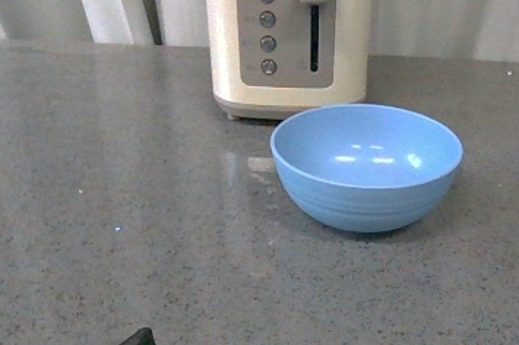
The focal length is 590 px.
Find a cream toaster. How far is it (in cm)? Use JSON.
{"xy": [290, 9], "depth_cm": 49.6}
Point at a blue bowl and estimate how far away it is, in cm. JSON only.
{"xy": [366, 167], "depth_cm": 47.7}
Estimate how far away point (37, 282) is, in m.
0.355
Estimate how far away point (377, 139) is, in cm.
47.8
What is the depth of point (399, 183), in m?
0.466
